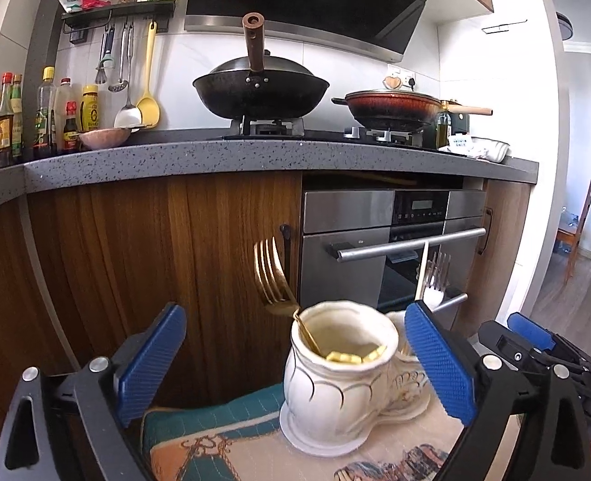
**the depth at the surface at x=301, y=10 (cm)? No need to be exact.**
Close to 74 cm.

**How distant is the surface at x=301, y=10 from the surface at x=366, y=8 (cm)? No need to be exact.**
My estimate is 26 cm.

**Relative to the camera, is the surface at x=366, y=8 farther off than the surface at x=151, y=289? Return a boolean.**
True

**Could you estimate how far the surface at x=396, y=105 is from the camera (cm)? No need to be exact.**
I'd say 71 cm.

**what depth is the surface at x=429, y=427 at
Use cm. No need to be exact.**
It's roughly 25 cm from the lens.

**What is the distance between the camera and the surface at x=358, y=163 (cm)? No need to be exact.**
Around 45 cm.

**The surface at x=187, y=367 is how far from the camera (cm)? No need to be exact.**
49 cm.

